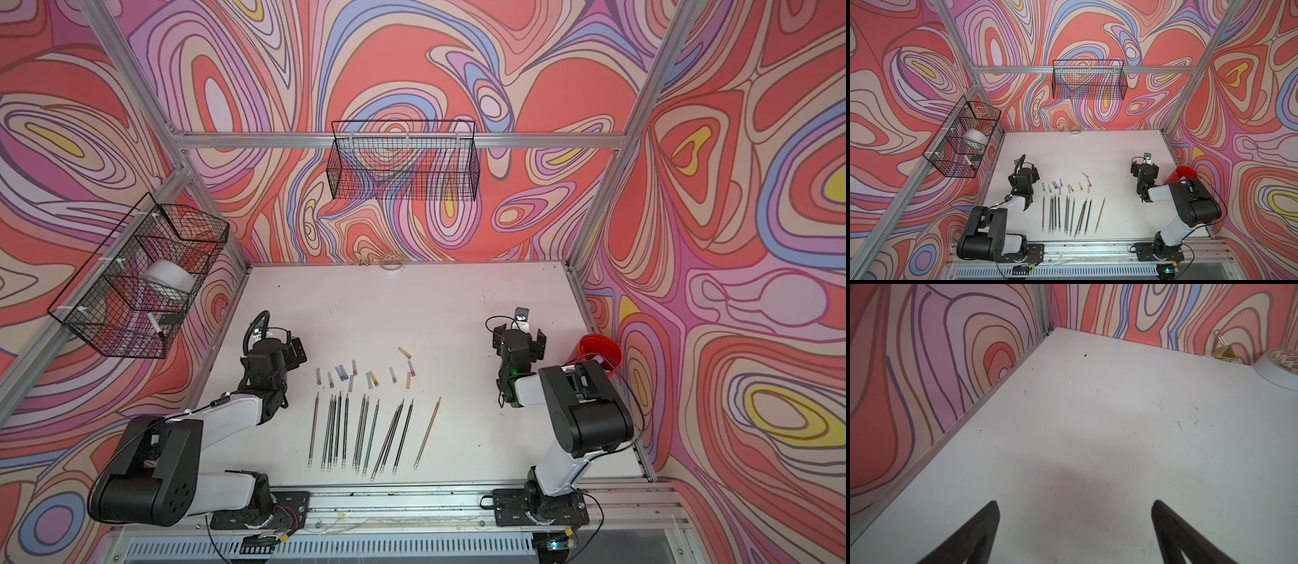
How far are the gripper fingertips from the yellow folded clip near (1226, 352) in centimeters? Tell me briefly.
Distance is 43.9 centimetres.
